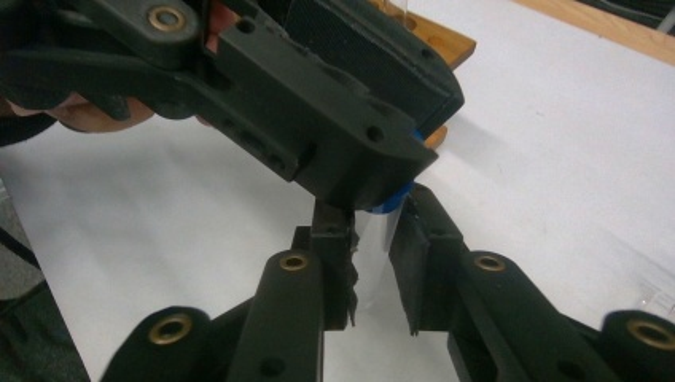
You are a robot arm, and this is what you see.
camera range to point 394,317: 196 mm.
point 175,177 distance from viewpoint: 254 mm.
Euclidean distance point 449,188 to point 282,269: 200 mm.
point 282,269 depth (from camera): 69 mm.
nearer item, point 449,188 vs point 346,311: Point 346,311.
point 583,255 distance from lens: 216 mm.
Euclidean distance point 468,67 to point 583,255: 192 mm.
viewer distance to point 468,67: 323 mm.
